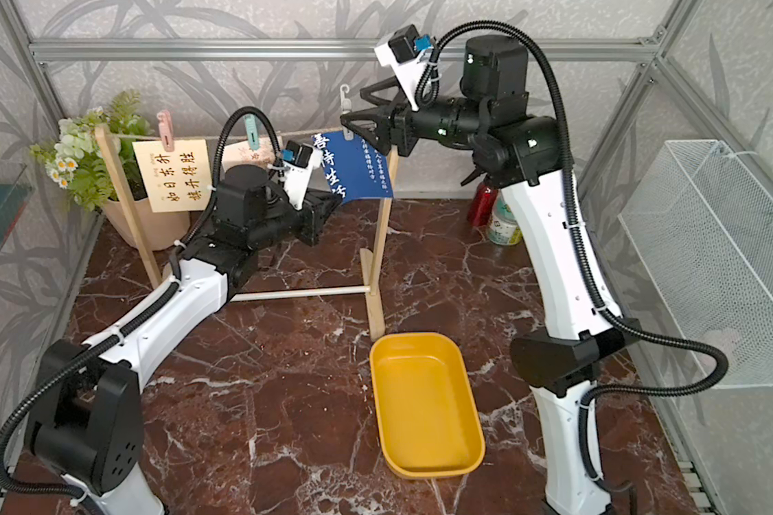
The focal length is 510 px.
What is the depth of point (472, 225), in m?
1.187
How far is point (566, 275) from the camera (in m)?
0.536
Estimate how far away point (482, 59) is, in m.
0.552
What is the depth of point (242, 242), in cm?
66.1
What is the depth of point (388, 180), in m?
0.773
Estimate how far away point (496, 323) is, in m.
1.014
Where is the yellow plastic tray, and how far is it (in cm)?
(424, 371), 94.5 cm
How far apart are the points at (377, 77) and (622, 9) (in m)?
0.458
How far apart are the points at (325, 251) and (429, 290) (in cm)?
24.2
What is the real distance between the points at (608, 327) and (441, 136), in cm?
28.5
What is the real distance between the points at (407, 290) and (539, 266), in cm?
50.7
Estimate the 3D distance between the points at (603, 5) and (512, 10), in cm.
16.2
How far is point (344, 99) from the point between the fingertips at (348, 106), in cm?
1.2
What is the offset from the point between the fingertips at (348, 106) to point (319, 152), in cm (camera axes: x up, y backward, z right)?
-5.9, -2.6, -4.0
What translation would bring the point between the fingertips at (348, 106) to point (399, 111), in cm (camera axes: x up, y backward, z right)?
-2.5, 7.2, 5.8
